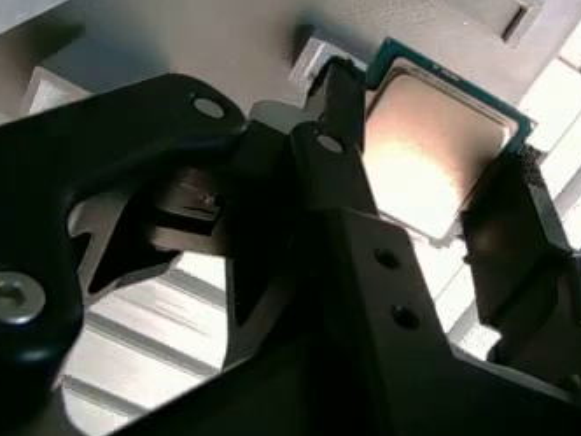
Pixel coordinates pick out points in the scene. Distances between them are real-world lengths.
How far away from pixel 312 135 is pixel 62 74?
124 mm

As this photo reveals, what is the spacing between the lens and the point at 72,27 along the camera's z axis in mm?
242

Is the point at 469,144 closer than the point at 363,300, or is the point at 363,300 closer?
the point at 363,300

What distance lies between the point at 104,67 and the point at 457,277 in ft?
0.51

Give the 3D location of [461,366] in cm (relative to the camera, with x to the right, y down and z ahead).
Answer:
(1.9, 1.7, 7.7)

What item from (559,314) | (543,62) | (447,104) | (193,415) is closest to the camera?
(193,415)

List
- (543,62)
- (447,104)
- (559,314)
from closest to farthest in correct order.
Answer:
1. (559,314)
2. (447,104)
3. (543,62)

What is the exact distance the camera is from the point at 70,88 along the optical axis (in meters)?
0.21

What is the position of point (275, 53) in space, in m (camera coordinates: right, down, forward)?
(-0.005, -0.056, 0.237)

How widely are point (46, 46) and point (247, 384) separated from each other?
205mm

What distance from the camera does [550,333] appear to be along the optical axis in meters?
0.11

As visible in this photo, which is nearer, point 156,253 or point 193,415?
point 193,415

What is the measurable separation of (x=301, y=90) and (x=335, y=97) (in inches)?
4.52

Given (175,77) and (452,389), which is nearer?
(452,389)

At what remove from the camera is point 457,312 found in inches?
11.37

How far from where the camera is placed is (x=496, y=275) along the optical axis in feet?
0.44

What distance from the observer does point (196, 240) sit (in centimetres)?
11.1

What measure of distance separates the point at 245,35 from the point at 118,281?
14.7 cm

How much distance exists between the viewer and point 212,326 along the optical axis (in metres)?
0.31

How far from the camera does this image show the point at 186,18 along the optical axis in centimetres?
23.5

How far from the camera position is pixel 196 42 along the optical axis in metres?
0.24

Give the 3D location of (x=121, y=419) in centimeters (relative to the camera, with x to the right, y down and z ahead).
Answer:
(-7.8, 9.4, 34.0)

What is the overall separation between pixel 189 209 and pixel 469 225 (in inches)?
2.72
